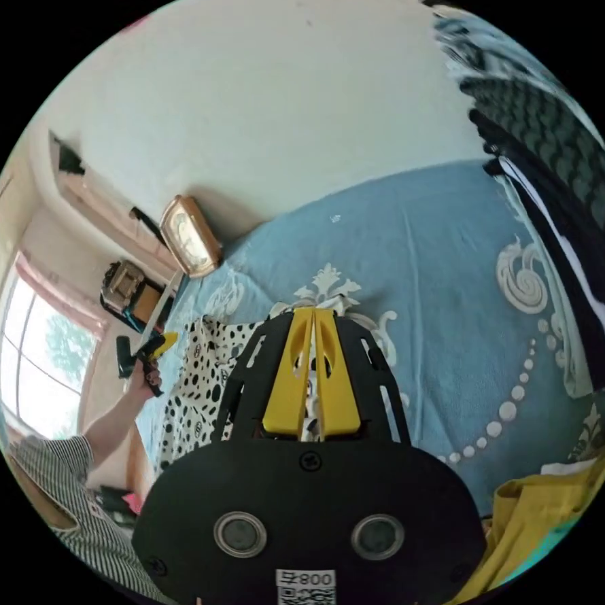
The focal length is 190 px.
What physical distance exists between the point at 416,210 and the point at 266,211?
0.503 meters

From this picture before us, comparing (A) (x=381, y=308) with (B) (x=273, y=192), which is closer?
(A) (x=381, y=308)

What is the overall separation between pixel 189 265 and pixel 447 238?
41.03 inches

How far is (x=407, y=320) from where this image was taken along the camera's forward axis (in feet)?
0.675

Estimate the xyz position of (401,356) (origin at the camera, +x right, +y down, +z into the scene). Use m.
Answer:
(0.111, 0.060, 0.190)

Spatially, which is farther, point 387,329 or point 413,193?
point 413,193

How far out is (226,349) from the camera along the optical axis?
1.330 feet

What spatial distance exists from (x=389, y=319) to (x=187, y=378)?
50.3 cm

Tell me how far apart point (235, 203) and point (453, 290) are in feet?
2.329

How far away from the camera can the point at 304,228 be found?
457 mm

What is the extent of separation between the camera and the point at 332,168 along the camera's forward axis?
0.431m

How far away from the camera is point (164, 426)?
0.390 m

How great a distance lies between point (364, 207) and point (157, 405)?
0.909 metres

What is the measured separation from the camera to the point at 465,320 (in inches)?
6.33

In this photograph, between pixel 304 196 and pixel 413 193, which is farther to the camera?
pixel 304 196

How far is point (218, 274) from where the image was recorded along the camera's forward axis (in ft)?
2.284

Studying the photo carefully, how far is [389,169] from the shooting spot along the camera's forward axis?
0.364m

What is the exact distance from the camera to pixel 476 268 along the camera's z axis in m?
0.174

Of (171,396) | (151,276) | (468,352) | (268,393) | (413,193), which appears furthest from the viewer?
(151,276)

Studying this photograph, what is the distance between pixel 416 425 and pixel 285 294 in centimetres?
30.6

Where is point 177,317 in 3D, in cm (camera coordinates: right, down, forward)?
(-60.4, 6.2, 80.4)

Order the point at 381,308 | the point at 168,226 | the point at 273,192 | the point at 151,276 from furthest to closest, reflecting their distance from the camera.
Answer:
the point at 151,276 → the point at 168,226 → the point at 273,192 → the point at 381,308

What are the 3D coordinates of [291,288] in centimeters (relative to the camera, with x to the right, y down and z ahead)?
(-2.1, -2.7, 36.8)
